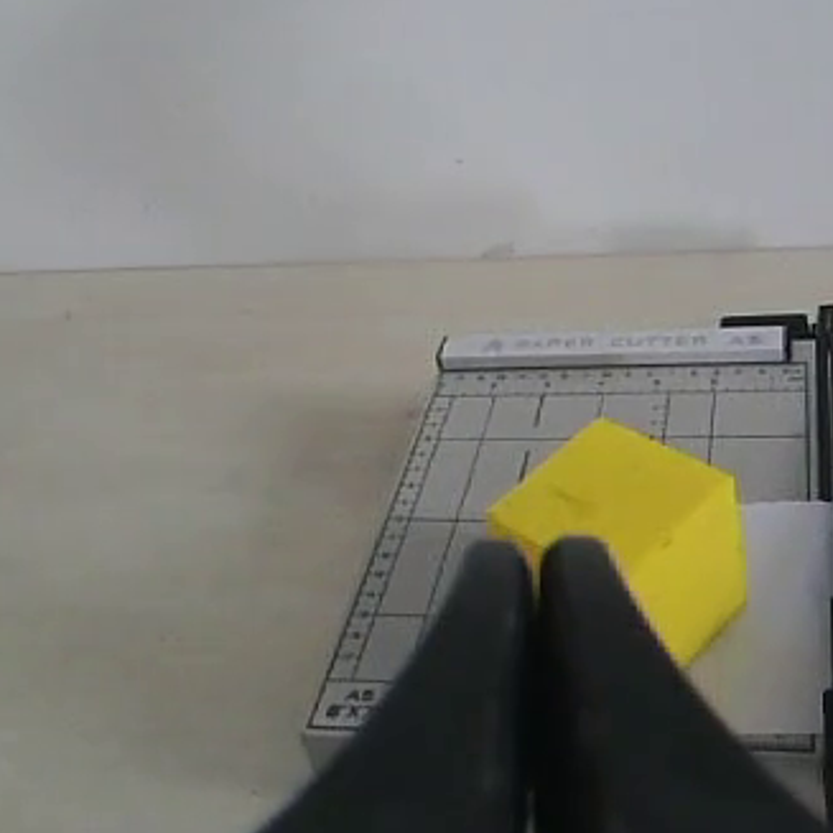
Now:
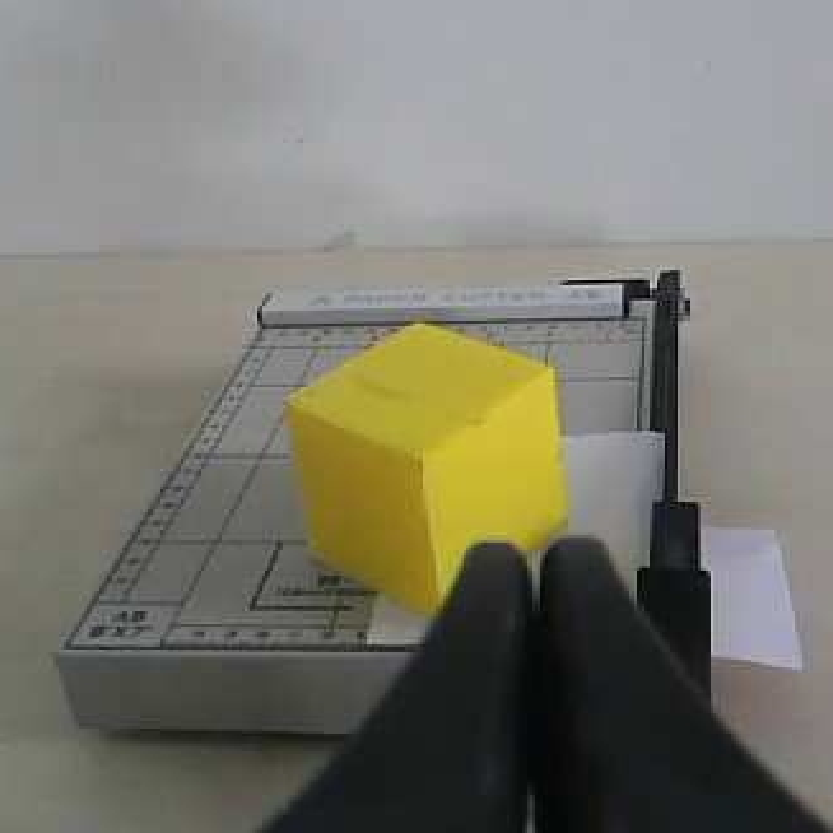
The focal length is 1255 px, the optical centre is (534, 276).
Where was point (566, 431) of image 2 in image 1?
[741, 501]
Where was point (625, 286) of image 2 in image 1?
[785, 328]
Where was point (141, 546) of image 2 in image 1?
[360, 619]
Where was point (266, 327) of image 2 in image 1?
[445, 372]
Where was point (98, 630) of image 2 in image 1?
[333, 709]
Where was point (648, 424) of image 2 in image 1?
[817, 491]
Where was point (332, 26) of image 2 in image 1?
[486, 54]
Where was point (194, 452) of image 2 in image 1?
[396, 514]
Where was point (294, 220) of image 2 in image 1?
[455, 230]
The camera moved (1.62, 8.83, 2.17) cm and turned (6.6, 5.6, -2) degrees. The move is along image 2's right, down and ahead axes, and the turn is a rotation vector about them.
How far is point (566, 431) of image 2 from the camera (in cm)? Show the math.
Same point in image 1: (741, 501)
Lens distortion: small
Corrected for the turn = (741, 501) rotated by (-6.6, -5.6, 2) degrees = (610, 656)
Disparity in y = 656 - 431 = 225 px
Pixels from centre = 656 - 276 = 380 px
Depth = (focal length * move down - pixels from centre * move ahead) / disparity = (1255 * 8.83 - 380 * 2.17) / 225 = (11081.65 - 824.6) / 225 = 10257.05 / 225 = 45.6 cm
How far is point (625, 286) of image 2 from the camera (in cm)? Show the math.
Same point in image 1: (785, 328)
Lens distortion: small
Corrected for the turn = (785, 328) rotated by (-6.6, -5.6, 2) degrees = (657, 479)
Disparity in y = 479 - 286 = 193 px
Pixels from centre = 479 - 276 = 203 px
Depth = (focal length * move down - pixels from centre * move ahead) / disparity = (1255 * 8.83 - 203 * 2.17) / 193 = (11081.65 - 440.51) / 193 = 10641.14 / 193 = 55.1 cm
